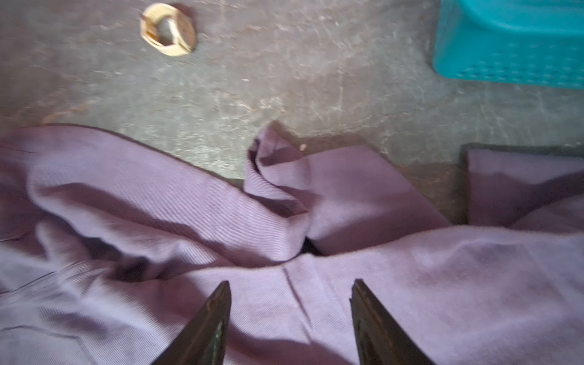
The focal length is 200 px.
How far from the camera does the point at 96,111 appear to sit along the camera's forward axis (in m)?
0.26

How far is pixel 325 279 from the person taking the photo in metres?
0.17

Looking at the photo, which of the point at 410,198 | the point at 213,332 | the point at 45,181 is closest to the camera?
the point at 213,332

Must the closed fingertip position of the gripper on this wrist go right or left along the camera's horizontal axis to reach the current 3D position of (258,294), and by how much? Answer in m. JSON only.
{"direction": "left", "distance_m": 0.026}

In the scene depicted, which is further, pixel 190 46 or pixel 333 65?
pixel 190 46

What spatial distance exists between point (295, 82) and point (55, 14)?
0.36 metres

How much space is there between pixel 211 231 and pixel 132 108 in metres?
0.17

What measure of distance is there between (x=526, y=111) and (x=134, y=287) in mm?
393

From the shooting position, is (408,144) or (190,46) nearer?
(408,144)

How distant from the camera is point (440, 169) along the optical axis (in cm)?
19.2

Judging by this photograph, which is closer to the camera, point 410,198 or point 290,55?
point 410,198

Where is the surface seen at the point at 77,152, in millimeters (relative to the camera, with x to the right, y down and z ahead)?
(-267, -29, 259)

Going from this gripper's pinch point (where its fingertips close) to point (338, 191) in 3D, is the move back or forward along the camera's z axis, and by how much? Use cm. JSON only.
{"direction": "forward", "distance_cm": 9.0}

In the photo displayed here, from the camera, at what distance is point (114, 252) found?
0.22 m

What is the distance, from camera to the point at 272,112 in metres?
0.22

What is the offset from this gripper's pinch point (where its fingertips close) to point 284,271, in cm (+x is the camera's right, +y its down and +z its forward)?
(-0.3, 2.4, 8.0)

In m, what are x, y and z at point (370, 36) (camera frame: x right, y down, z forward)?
(0.085, -0.137, 0.213)

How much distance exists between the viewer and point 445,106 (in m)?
0.20

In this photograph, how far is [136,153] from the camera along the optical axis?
0.24 m

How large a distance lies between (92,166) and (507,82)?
449mm

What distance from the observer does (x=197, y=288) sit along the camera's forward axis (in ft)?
0.66

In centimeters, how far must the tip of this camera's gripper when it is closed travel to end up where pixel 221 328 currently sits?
2.9

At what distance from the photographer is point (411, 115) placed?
0.20 meters

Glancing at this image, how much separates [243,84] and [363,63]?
13.0cm

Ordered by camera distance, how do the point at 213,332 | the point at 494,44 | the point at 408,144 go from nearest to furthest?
the point at 213,332 < the point at 494,44 < the point at 408,144

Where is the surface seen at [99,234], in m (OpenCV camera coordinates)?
(-0.200, 0.057, 0.217)

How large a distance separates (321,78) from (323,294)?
194mm
